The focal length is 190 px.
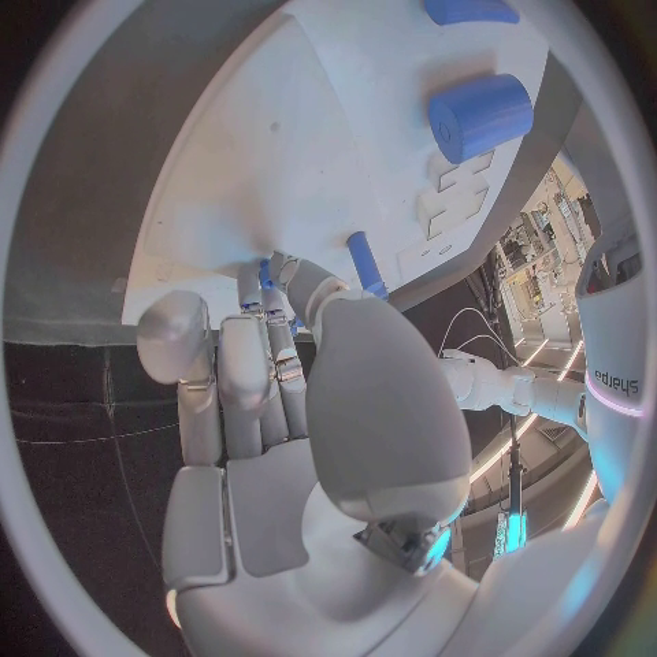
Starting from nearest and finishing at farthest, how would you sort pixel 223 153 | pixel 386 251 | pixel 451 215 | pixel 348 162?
1. pixel 223 153
2. pixel 348 162
3. pixel 451 215
4. pixel 386 251

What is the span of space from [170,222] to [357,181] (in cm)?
11.4

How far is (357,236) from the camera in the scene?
0.443ft

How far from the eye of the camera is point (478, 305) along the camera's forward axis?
0.61m

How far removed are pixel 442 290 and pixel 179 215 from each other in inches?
32.78

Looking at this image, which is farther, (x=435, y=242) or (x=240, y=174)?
(x=435, y=242)

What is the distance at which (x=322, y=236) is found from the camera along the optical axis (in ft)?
0.47

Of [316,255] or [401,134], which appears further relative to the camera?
[316,255]

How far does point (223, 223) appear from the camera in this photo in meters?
0.09

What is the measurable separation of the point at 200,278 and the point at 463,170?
0.699 feet

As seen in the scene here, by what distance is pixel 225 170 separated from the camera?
0.07m

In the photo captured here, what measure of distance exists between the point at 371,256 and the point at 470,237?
0.867 feet

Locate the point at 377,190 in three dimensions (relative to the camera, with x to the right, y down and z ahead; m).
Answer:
(0.040, -0.080, 0.116)

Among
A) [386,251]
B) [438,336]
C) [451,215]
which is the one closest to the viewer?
[451,215]

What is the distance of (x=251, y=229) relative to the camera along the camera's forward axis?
10.8 cm

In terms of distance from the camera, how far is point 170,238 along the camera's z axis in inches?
3.22

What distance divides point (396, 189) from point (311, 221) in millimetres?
69

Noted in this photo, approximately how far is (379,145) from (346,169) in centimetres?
2.3

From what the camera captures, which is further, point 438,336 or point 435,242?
point 438,336

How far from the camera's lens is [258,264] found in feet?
0.46

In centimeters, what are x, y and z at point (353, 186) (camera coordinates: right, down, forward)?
(2.1, -7.5, 10.8)

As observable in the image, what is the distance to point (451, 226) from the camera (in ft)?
0.50

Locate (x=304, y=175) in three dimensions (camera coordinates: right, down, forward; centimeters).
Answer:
(-1.0, -6.9, 9.0)
